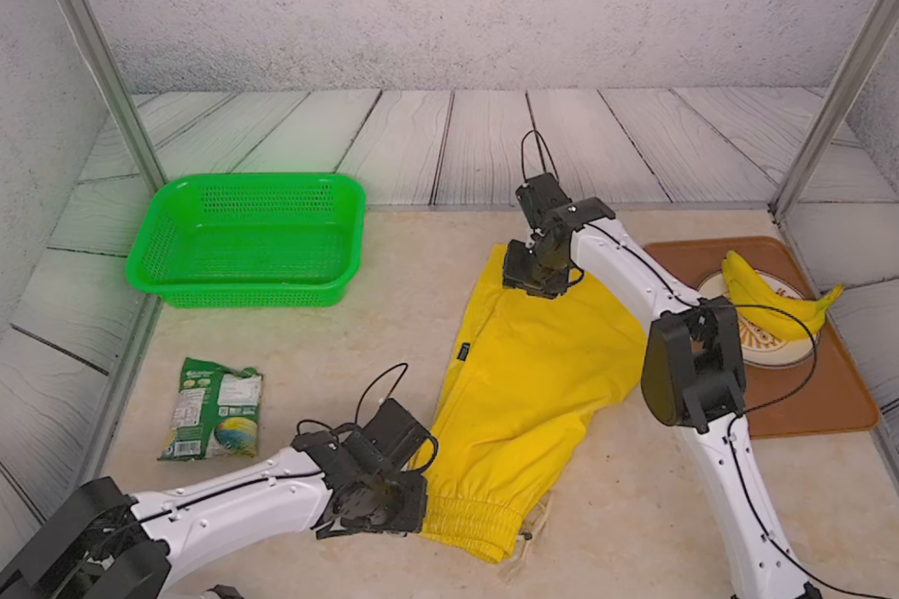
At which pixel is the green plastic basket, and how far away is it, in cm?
(200, 240), 118.0 cm
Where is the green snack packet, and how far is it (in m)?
(218, 410), 0.937 m
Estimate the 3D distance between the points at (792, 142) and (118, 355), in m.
1.233
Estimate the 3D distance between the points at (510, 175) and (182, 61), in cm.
59.6
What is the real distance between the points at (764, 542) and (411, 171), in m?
0.804
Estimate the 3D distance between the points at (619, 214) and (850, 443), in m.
0.522
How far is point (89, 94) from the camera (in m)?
1.016
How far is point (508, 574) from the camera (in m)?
0.807
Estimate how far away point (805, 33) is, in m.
0.999
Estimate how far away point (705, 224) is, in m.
1.210
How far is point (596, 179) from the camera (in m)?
1.225
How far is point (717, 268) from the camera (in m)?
1.098
